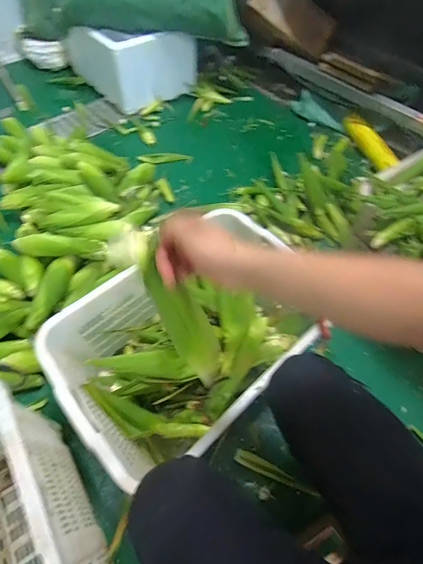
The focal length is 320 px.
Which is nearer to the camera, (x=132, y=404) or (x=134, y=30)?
(x=132, y=404)

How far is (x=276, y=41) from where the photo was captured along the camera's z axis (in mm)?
1592

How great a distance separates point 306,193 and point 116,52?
104.5 centimetres

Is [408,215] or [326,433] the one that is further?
[408,215]

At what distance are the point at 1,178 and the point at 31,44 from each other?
3.587 ft

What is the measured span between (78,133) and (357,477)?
1.827 meters

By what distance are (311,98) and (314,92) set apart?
31 millimetres

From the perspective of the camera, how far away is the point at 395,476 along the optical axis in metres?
0.478

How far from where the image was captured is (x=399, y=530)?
45.7cm

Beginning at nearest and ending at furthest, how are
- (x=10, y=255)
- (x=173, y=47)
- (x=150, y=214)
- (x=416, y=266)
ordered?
(x=416, y=266) → (x=10, y=255) → (x=150, y=214) → (x=173, y=47)

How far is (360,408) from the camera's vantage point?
0.515m

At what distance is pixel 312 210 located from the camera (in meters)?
1.262

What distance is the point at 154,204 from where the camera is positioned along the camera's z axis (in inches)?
50.98

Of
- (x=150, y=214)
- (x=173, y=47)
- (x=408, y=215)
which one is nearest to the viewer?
(x=408, y=215)

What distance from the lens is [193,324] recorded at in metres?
0.442

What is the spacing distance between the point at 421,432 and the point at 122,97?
6.043 ft

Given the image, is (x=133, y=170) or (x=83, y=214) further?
(x=133, y=170)

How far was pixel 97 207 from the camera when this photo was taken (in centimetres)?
106.6

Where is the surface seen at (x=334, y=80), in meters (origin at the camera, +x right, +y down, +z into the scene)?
(0.574, -0.938, 1.469)

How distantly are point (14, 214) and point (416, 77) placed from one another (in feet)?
6.442

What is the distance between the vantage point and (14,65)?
1.887 m

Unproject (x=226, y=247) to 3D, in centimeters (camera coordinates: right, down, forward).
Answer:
(1.7, -3.8, 35.0)

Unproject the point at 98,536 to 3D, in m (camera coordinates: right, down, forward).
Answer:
(-0.240, 0.540, 0.671)
